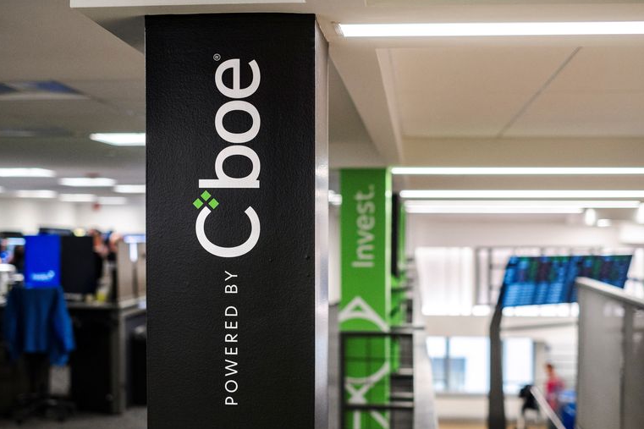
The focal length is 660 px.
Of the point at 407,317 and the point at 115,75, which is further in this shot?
the point at 407,317

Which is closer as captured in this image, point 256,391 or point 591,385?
point 256,391

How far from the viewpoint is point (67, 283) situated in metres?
6.92

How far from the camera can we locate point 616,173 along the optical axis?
5.81m

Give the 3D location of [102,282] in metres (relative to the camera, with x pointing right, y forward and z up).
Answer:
(-2.41, 7.29, -0.75)

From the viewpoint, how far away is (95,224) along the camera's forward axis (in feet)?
60.2

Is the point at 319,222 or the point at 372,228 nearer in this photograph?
the point at 319,222

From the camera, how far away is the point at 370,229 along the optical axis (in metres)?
6.44

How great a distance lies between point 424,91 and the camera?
3619 mm

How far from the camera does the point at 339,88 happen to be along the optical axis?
3.25 m

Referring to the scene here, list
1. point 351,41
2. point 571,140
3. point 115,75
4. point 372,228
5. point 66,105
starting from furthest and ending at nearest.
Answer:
point 372,228 > point 571,140 > point 66,105 > point 115,75 > point 351,41

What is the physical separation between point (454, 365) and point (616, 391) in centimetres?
1469

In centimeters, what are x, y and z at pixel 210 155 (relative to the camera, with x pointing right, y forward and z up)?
(-26, 152, 14)

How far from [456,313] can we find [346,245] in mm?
12069

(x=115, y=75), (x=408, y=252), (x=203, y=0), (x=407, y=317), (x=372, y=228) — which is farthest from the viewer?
(x=408, y=252)

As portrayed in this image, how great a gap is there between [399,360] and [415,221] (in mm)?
10055

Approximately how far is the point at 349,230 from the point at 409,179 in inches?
41.9

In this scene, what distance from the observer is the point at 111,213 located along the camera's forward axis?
1844cm

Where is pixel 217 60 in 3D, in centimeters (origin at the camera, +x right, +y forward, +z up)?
(-24, 152, 35)

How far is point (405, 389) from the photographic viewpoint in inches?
286

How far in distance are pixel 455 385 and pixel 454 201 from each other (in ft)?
31.2

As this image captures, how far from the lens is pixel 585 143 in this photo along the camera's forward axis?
5.41 m

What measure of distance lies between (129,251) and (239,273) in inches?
235
